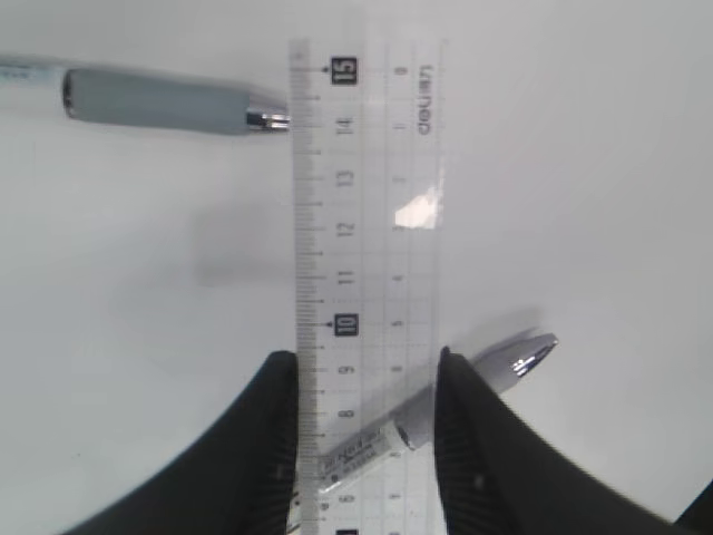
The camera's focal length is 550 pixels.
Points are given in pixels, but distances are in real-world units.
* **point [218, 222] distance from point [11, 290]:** 58 mm
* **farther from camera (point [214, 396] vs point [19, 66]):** Point [214, 396]
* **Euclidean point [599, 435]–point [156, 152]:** 169 mm
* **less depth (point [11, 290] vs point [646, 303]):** Point [11, 290]
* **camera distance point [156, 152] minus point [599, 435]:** -51 mm
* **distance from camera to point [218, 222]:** 148 mm
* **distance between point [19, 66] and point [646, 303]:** 185 mm
